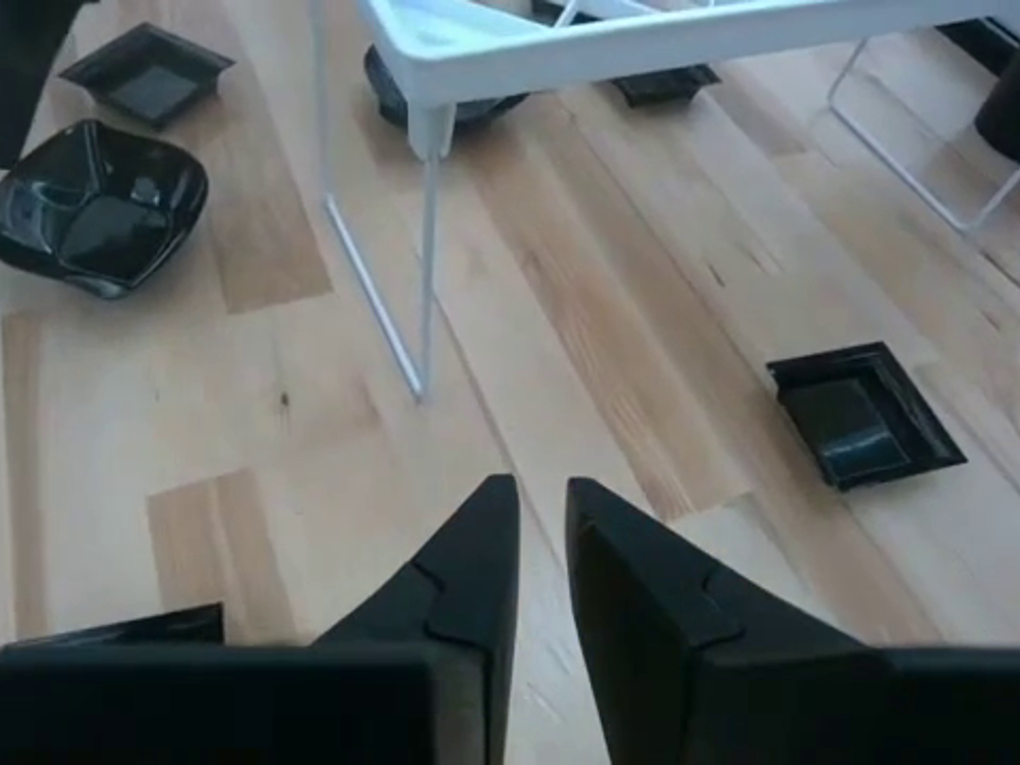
Before I do anything, I need to know how wide the small glossy black wavy-edged dish at (90, 213) is. Answer in cm. Digits only.
8.1
